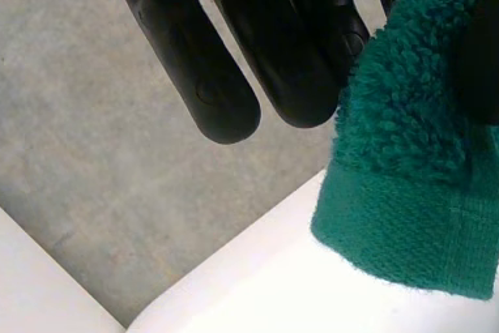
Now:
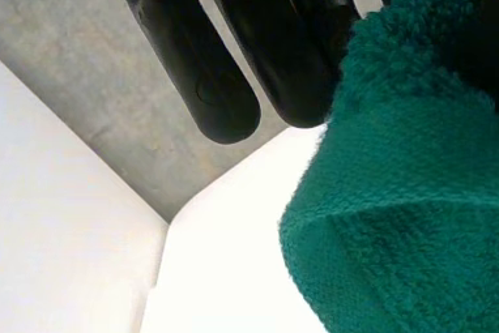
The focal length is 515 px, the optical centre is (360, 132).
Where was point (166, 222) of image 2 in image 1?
[123, 328]
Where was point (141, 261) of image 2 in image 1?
out of view
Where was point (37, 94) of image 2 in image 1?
[2, 205]
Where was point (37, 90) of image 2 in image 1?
[2, 201]
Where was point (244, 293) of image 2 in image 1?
out of view
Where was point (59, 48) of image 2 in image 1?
[25, 161]
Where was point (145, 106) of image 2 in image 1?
[106, 212]
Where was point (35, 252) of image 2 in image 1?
out of view
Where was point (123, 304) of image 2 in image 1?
out of view
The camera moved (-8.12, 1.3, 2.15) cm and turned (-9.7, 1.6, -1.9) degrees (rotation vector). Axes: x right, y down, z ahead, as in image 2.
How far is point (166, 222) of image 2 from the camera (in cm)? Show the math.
Same point in image 1: (123, 328)
Lens distortion: small
With the camera's turn undone = (123, 328) rotated by (9.7, -1.6, 1.9) degrees = (112, 227)
Shift in x = 112 − 166 = -54 px
Pixels from centre = 112 − 360 = -248 px
Depth = (focal length × move right − pixels from centre × move ahead) / shift = (515 × (-8.12) − (-248) × 2.15) / (-54) = (-4181.8 − (-533.2)) / (-54) = -3648.6 / (-54) = 67.6 cm
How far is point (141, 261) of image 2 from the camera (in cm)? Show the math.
Same point in image 1: out of view, so can't triangulate
Depth by eye ≈ 55.4 cm
